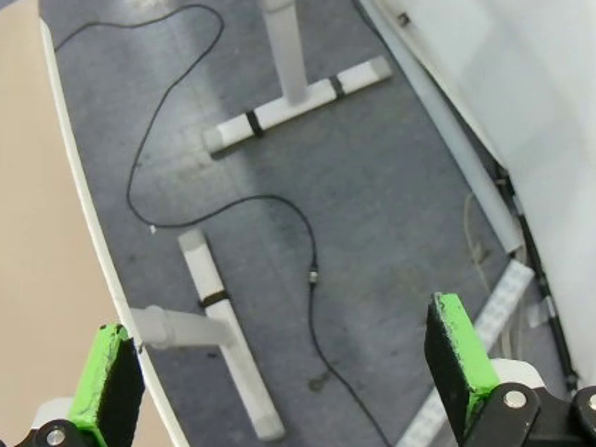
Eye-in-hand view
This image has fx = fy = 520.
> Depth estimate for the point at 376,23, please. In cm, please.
Maybe 135.2 cm.
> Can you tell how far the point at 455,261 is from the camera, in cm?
Close to 119.7 cm.
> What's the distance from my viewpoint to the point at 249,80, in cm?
Its depth is about 135.9 cm.
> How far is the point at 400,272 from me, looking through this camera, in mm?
Roughly 1205 mm.
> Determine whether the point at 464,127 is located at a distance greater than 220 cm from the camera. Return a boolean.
False
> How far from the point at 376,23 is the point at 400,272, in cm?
Looks like 69.3 cm.
